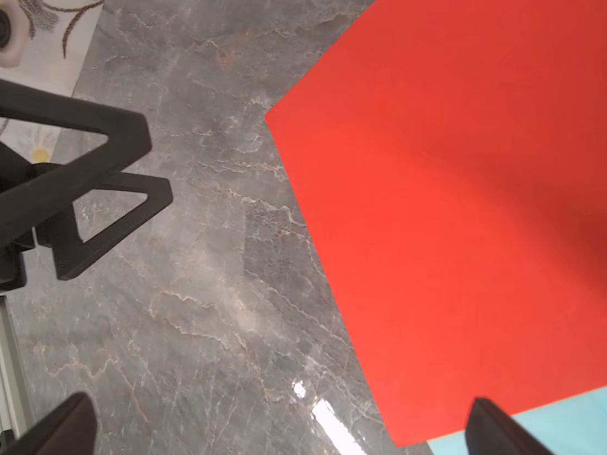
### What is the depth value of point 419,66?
Point 419,66 is at a depth of 184 millimeters.

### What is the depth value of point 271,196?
Point 271,196 is at a depth of 234 millimeters.

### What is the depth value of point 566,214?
Point 566,214 is at a depth of 146 millimeters.

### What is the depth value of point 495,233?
Point 495,233 is at a depth of 160 millimeters.

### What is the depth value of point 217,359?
Point 217,359 is at a depth of 247 millimeters.

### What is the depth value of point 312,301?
Point 312,301 is at a depth of 209 millimeters.

